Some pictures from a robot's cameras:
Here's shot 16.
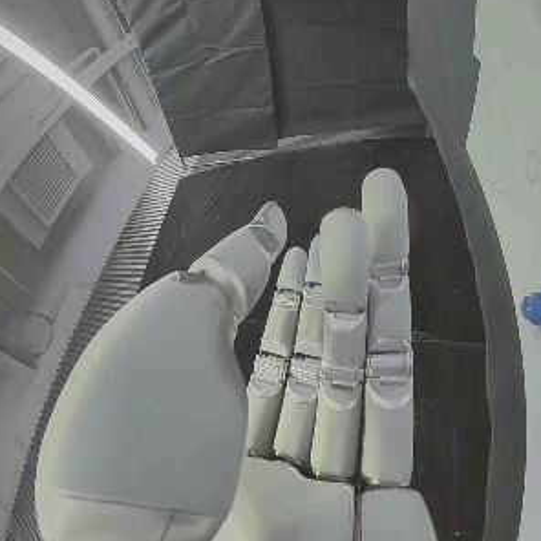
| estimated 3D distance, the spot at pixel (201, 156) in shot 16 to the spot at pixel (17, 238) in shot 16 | 1370 millimetres |
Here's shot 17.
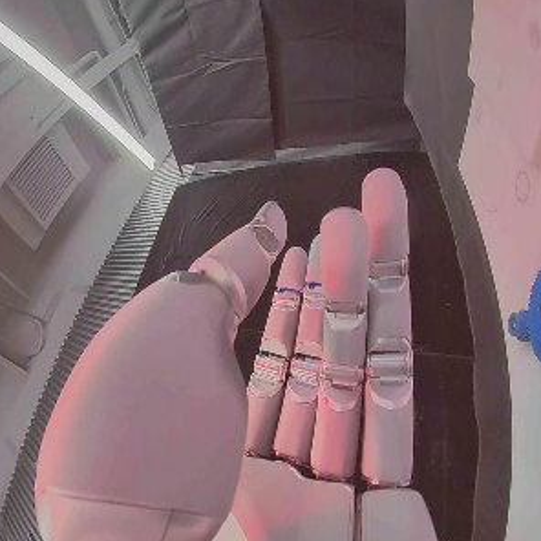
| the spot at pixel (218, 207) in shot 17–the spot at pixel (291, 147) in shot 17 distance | 473 millimetres |
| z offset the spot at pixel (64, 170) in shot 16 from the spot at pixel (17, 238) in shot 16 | 325 millimetres |
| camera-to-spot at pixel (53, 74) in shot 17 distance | 892 millimetres |
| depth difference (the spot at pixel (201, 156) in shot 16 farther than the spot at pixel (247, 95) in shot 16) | 393 millimetres |
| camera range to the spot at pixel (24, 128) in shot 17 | 1042 millimetres |
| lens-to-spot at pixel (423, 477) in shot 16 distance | 530 millimetres |
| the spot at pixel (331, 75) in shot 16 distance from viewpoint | 1037 millimetres |
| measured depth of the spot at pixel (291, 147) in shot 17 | 1300 millimetres |
